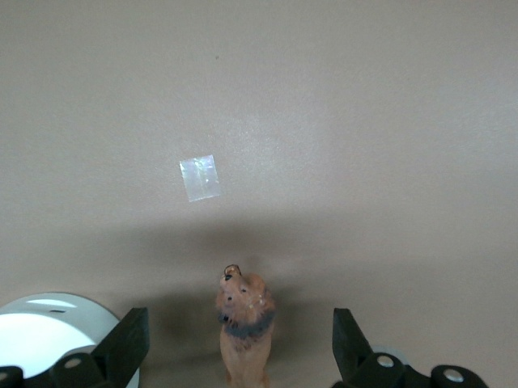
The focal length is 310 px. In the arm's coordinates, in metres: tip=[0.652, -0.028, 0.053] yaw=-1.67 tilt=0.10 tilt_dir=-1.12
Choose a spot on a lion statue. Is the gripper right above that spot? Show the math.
Lion statue: at (243, 331)
Going straight down, the gripper lands at: (241, 315)
Error right in the picture ≈ 0.001 m
Error up in the picture ≈ -0.006 m
Picture right, in the arm's axes = (cos(yaw), sin(yaw)) = (cos(-1.67), sin(-1.67)) = (-0.099, -0.995)
Picture up, in the arm's axes = (-sin(yaw), cos(yaw)) = (0.995, -0.099)
Move = error right × picture right + error up × picture up = 0.001 × (-0.099, -0.995) + (-0.006) × (0.995, -0.099) = (-0.006, 0.000) m
Target = tip + move = (0.652, -0.028) + (-0.006, 0.000) = (0.646, -0.028) m
Length of the move = √((-0.006)² + 0.000²) = 0.006 m
Lined up (within 0.02 m)? 0.006 < 0.02, so yes
